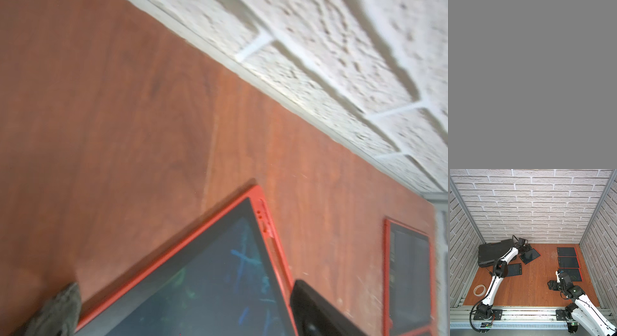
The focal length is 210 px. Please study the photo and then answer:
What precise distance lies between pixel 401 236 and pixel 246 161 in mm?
342

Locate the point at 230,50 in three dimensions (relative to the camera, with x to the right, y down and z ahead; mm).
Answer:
(3, -85, 168)

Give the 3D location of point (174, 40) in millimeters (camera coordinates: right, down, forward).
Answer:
(-32, -76, 132)

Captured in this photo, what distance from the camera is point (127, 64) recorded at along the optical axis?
109 mm

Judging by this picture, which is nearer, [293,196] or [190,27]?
[190,27]

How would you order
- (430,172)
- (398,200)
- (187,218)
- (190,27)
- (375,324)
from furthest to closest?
(398,200), (430,172), (375,324), (190,27), (187,218)

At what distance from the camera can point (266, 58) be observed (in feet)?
0.57

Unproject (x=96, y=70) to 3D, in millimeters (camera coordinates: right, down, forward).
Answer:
(-64, -46, 98)

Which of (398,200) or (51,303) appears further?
(398,200)

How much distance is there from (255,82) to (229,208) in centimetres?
10.4

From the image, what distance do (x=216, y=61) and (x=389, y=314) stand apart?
372mm

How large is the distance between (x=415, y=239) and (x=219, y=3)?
0.48m

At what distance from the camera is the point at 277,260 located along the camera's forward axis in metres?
0.18

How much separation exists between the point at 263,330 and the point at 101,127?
0.17 metres

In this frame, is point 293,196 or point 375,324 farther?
point 375,324

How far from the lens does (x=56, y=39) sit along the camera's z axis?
87 millimetres

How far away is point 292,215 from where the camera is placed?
20.1cm

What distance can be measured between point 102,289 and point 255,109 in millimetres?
153

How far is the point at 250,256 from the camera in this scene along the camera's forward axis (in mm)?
158

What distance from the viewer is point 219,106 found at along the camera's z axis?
0.15 meters

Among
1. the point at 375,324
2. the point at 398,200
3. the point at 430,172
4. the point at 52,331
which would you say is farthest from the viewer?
the point at 398,200

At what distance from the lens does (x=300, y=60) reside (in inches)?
6.96

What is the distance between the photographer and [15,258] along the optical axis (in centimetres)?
7.2
